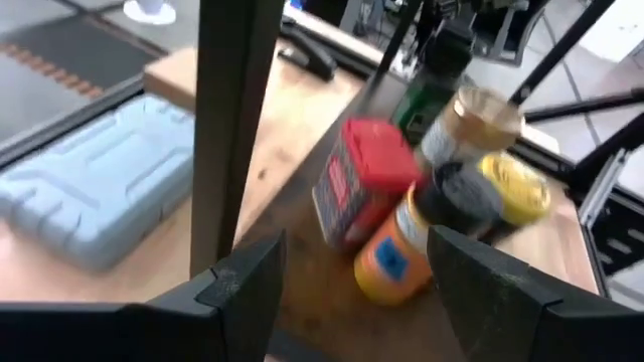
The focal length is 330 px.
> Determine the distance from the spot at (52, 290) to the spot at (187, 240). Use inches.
roughly 4.6 in
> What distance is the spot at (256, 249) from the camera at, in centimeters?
roughly 8.7 cm
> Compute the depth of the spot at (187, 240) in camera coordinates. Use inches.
roughly 13.6 in
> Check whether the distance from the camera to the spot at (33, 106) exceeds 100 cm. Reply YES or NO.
YES
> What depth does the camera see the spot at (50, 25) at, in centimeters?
roughly 171.9 cm
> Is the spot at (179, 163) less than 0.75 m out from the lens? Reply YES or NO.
YES
